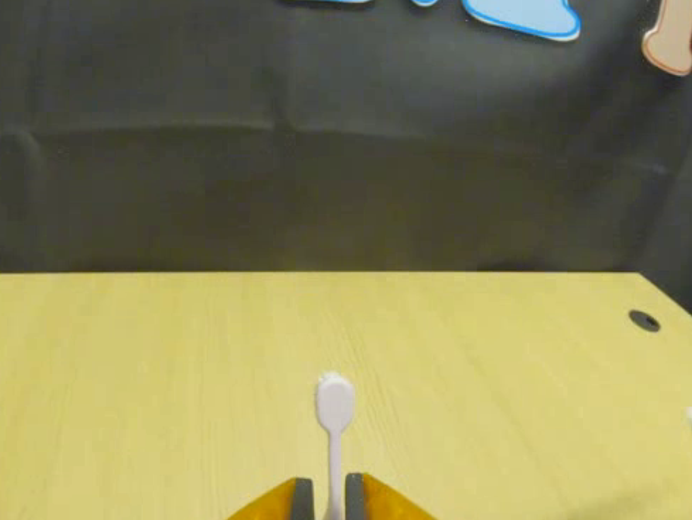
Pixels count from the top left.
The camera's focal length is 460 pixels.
The point at (241, 330) lies at roughly 45 cm from the camera.
Depth comparison of the point at (457, 332) and the point at (593, 148): the farther is the point at (593, 148).
Of the point at (145, 135) and the point at (446, 281), the camera is farther from the point at (446, 281).
The real-world distance between the point at (457, 332) and the point at (437, 437) is approximately 17 cm.
The point at (437, 437) and the point at (368, 176) differ in depth, and the closer of them is the point at (437, 437).
